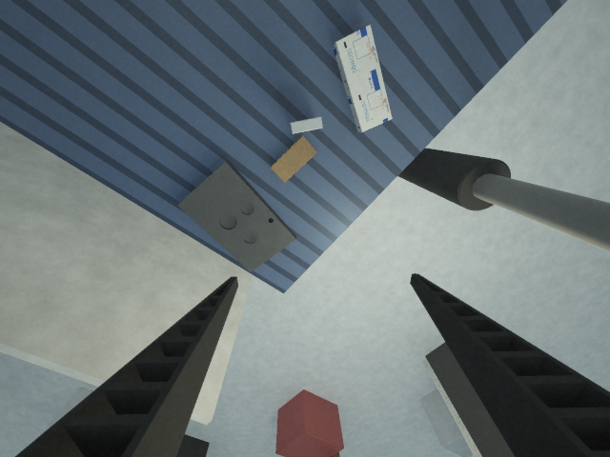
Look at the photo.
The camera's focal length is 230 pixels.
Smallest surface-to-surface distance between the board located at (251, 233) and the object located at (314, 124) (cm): 10.8 centimeters
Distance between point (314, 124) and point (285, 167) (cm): 9.7 centimeters
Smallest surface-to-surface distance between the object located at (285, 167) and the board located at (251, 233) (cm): 4.7 centimeters
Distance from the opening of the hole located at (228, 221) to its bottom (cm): 0.4 centimeters
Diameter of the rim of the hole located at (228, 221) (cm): 3.2 centimeters
